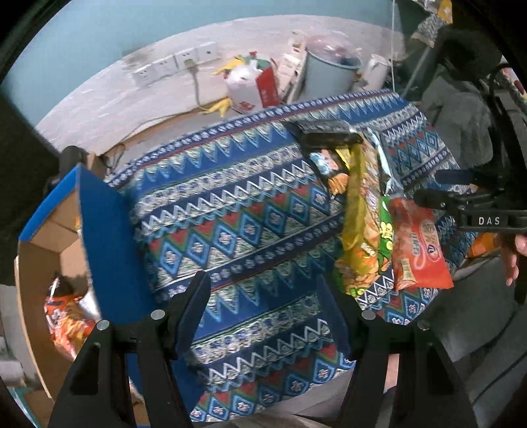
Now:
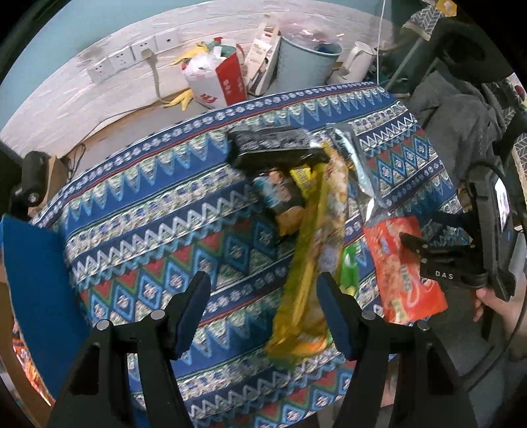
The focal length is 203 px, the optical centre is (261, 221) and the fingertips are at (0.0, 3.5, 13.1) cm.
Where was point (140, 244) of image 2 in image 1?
[217, 201]
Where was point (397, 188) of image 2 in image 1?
[414, 170]
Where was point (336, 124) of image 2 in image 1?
[363, 122]
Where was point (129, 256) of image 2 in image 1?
[207, 210]
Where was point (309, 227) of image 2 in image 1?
[354, 188]
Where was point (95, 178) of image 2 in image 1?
[173, 149]
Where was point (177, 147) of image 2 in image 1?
[248, 132]
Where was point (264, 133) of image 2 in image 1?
[317, 122]
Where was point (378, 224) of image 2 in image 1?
[395, 199]
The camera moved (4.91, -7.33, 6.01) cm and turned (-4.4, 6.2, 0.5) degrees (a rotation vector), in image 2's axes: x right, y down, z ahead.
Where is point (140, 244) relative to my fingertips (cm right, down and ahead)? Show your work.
Same point in image 1: (217, 201)
Lens distortion: too large to triangulate
Depth ~ 19.6 cm
Right of the camera ~ -13.6 cm
Down from the camera ~ 2.6 cm
From the fingertips = (right, down, depth) - fingertips = (-13.6, 2.6, 19.6) - (0.0, 3.5, 13.1) = (-13.6, -0.9, 6.5) cm
Between the fingers? no
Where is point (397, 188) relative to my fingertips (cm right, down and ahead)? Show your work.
Same point in image 1: (414, 170)
Lens distortion: too large to triangulate
Depth ~ 25.9 cm
Right of the camera ~ 20.9 cm
Down from the camera ~ -5.1 cm
From the fingertips = (right, down, depth) - fingertips = (20.9, -5.1, 25.9) - (0.0, 3.5, 13.1) = (20.9, -8.6, 12.8) cm
Between the fingers? no
